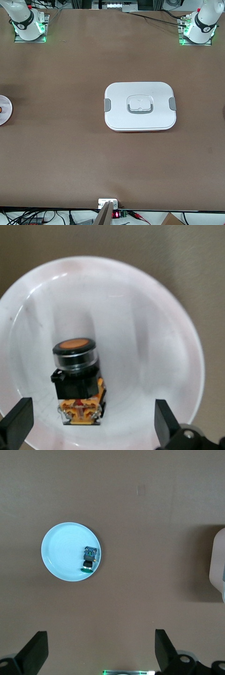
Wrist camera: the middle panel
From the fingertips, the distance to the orange switch near (75, 382) comes to 2.4 cm.
